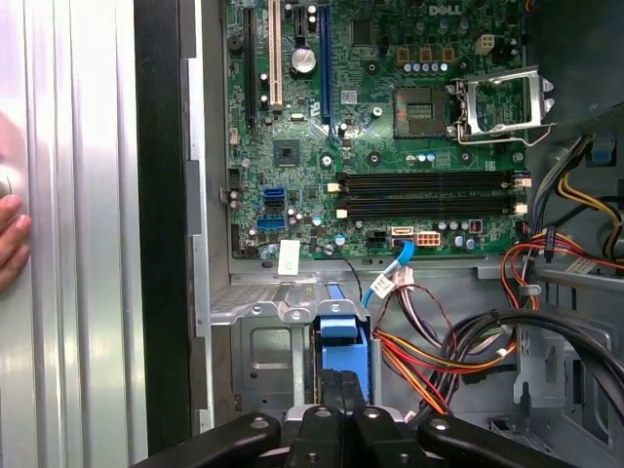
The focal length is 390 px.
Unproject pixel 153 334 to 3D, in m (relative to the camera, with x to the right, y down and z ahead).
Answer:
(-0.067, 0.040, 0.162)

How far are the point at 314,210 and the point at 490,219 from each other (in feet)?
0.480

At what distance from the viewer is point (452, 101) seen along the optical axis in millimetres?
316

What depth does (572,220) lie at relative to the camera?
328mm

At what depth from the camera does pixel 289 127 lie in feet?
1.039

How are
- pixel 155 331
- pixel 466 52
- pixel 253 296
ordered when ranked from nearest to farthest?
pixel 155 331
pixel 253 296
pixel 466 52

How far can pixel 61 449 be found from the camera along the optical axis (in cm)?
33.6

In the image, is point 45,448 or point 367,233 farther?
point 45,448

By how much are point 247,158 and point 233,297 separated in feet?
0.427

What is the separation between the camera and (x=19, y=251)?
32.8 cm

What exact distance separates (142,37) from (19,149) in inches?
9.94

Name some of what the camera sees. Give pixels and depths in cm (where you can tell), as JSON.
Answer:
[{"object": "cables", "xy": [439, 356]}, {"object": "disk", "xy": [341, 341], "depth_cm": 18.1}]

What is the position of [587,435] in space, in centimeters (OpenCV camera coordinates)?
(18.4, 13.1, 25.5)

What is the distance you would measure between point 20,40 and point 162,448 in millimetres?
360

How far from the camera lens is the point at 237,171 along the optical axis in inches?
12.21

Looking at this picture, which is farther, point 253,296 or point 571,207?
point 571,207

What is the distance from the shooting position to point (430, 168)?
1.041ft

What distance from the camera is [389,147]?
0.317 meters
